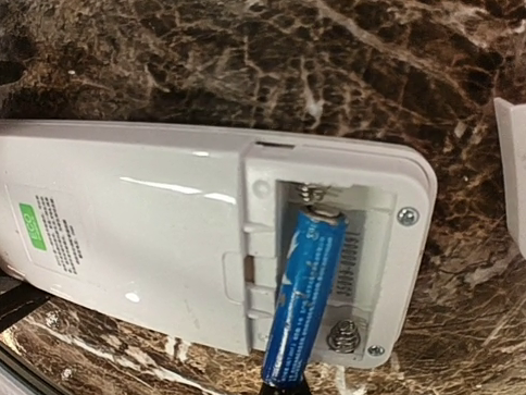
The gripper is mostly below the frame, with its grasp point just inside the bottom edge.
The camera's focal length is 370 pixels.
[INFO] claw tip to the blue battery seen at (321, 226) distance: 5 cm
